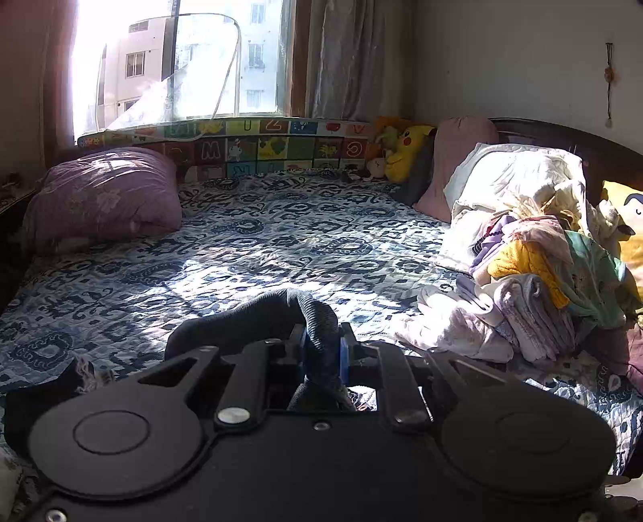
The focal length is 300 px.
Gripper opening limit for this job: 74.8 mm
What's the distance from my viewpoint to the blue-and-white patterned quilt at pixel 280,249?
~964 mm
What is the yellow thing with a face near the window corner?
A plush toy
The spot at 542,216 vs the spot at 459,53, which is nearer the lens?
The spot at 542,216
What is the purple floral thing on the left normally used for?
It is a pillow, used to rest your head on while lying down.
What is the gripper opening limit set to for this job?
74.8 mm
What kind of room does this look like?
A bedroom
